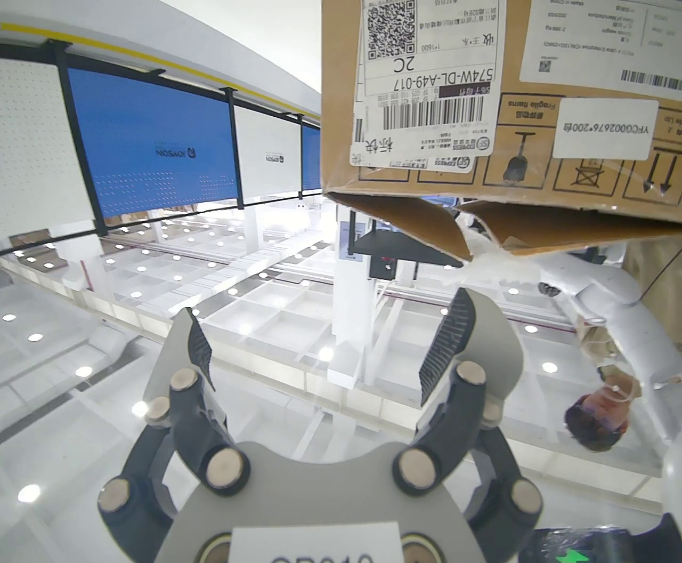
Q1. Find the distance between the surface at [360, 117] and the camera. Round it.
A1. approximately 15cm

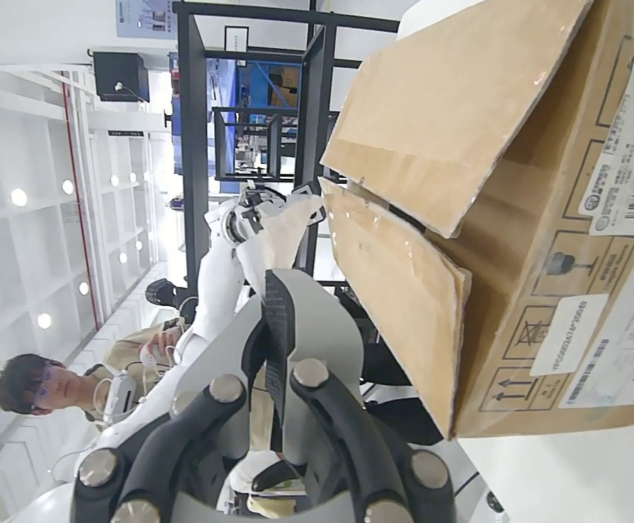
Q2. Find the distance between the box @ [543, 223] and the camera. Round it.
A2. approximately 16cm

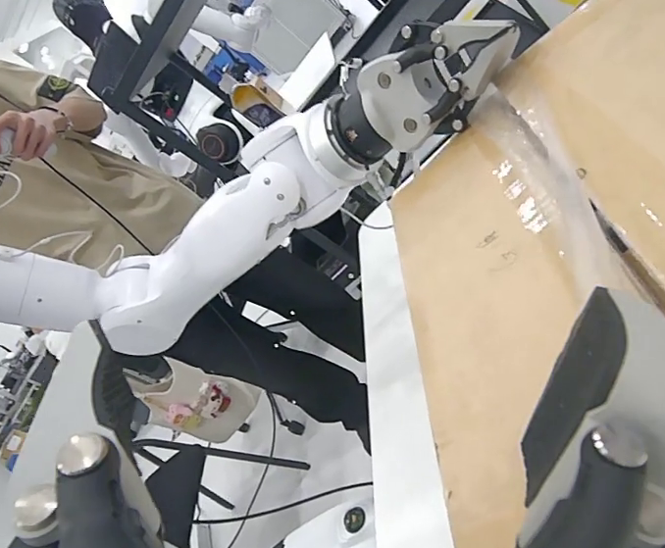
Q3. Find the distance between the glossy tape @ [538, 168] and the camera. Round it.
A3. approximately 25cm

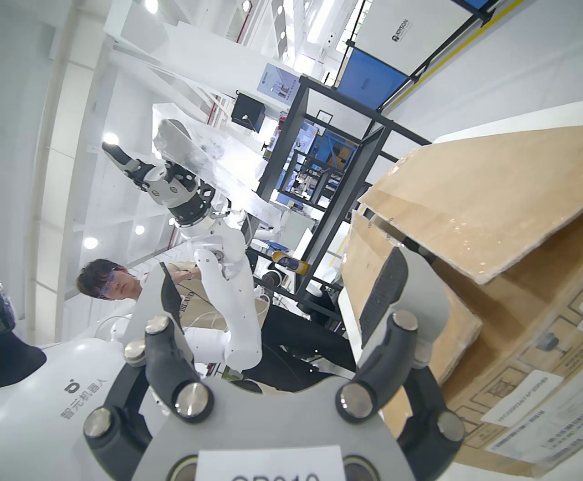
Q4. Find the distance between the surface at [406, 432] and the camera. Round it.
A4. approximately 6cm

